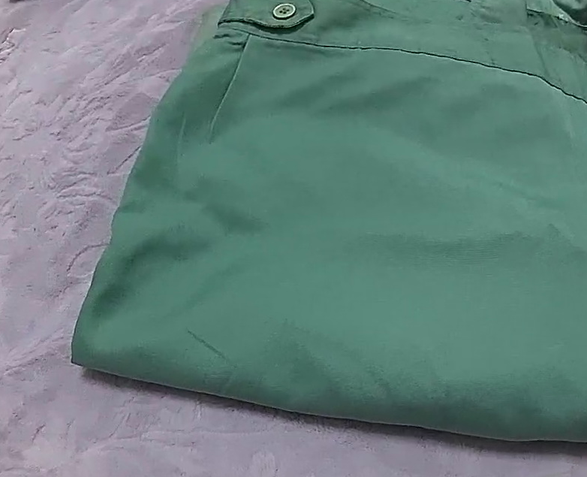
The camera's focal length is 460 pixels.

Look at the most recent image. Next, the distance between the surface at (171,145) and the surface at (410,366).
19 cm
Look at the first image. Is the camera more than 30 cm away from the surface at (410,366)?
No
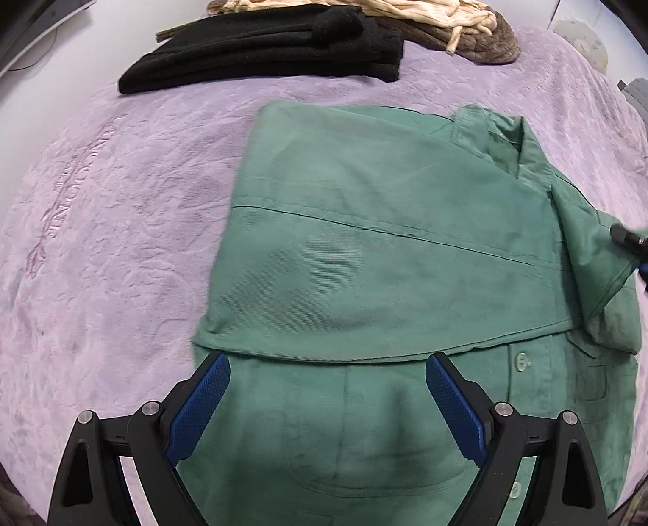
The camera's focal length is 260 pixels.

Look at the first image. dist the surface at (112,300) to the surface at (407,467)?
17 cm
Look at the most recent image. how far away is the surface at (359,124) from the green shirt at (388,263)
13 cm
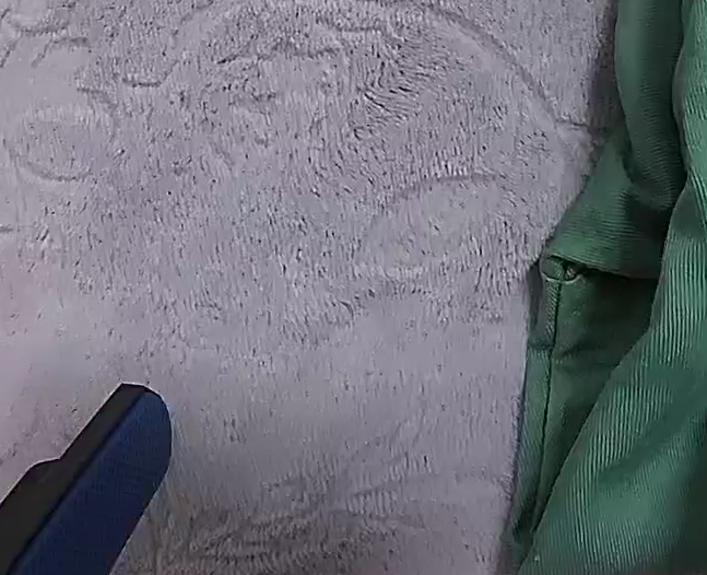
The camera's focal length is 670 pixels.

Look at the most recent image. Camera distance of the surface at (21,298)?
13 cm
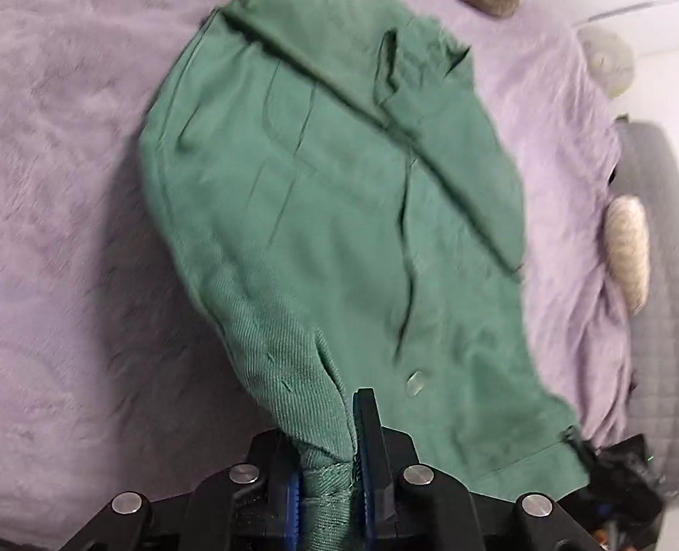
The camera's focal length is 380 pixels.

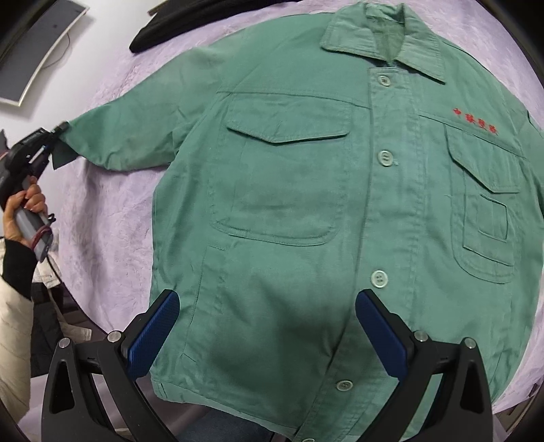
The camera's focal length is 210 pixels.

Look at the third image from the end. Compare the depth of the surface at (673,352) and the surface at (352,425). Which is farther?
The surface at (352,425)
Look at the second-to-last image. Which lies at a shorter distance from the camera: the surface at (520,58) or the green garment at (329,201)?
The green garment at (329,201)
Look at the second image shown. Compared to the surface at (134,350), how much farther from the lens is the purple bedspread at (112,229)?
4 cm
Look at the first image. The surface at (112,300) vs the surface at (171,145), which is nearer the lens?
The surface at (112,300)
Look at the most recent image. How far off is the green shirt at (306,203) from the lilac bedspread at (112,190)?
33 cm
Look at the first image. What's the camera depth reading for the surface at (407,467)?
19 cm
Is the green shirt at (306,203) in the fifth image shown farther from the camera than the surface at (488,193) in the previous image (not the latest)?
No
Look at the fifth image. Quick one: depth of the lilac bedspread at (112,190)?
29 cm
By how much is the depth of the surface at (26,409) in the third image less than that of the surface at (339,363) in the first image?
9 cm
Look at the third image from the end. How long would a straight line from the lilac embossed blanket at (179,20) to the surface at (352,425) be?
9 cm
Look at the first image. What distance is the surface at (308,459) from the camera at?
20 cm
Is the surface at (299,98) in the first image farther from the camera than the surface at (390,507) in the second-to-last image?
Yes
